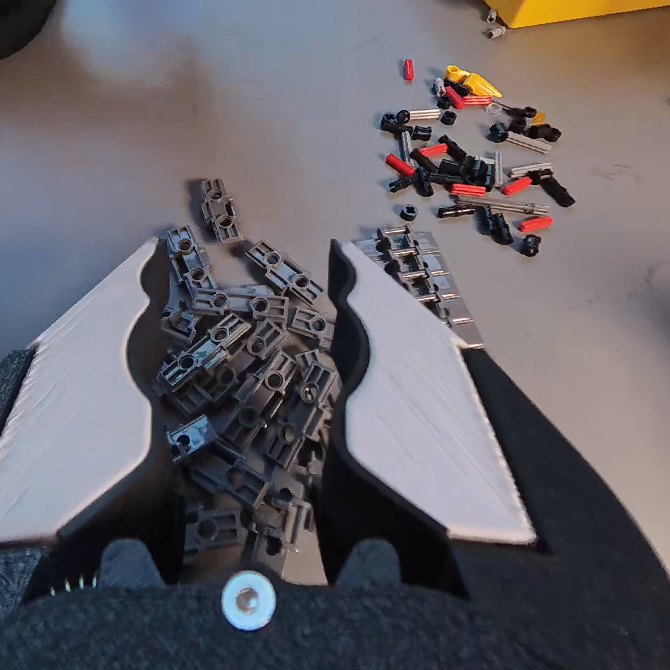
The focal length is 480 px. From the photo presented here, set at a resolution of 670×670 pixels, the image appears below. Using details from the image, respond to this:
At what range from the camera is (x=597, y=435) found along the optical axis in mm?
205

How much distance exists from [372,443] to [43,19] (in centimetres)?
31.7

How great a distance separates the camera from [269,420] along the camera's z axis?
178 mm

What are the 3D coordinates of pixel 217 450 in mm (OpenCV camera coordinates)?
(-43, 40, 169)

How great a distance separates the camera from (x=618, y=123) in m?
0.297

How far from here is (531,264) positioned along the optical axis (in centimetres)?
23.8

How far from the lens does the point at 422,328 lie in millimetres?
103

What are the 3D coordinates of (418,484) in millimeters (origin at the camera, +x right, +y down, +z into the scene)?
(11, 21, 73)

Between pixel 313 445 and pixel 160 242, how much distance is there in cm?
9.2

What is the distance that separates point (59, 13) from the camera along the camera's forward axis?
0.258 m

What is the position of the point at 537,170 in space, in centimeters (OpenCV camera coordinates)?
(9.9, -8.5, 25.9)

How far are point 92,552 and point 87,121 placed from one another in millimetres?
236

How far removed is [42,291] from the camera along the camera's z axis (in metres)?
0.181

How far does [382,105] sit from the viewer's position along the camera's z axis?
10.62 inches

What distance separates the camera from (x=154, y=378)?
0.562 feet
